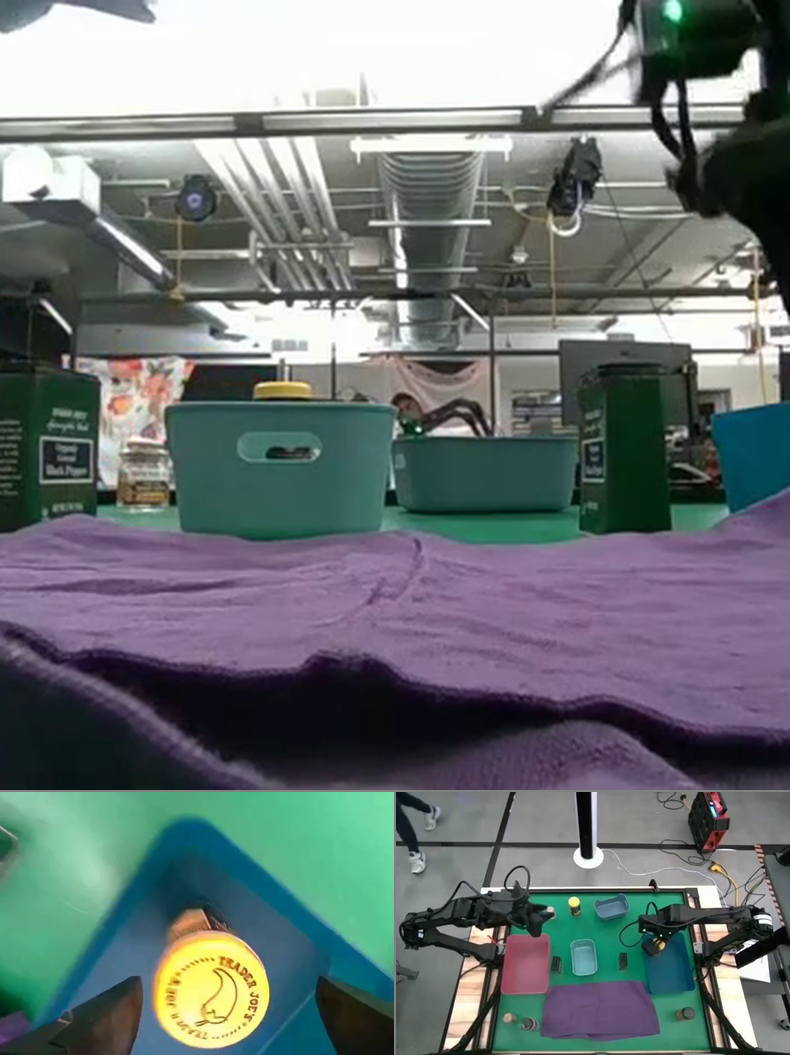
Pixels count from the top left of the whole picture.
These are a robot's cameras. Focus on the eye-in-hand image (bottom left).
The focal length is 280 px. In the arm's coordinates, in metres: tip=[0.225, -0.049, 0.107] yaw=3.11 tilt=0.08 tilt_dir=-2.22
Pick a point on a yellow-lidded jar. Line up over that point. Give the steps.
Yellow-lidded jar: pixel (211, 989)
Going straight down, the gripper lands at: (235, 983)
Offset right in the image ~ -0.010 m
Offset up in the image ~ -0.002 m
Image right, in the arm's axes = (cos(yaw), sin(yaw)) = (cos(3.11), sin(3.11)) = (-1.000, 0.032)
Image up, in the arm's axes = (-sin(yaw), cos(yaw)) = (-0.032, -1.000)
Move = offset right * image right + offset up * image up = -0.010 * (-1.000, 0.032) + (-0.002) * (-0.032, -1.000) = (0.010, 0.002) m
New position = tip + move = (0.225, -0.049) + (0.010, 0.002) = (0.235, -0.047) m
Distance to move = sqrt(0.010**2 + 0.002**2) = 0.010 m
Lined up before moving (within 0.02 m)? 0.010 < 0.02, so yes
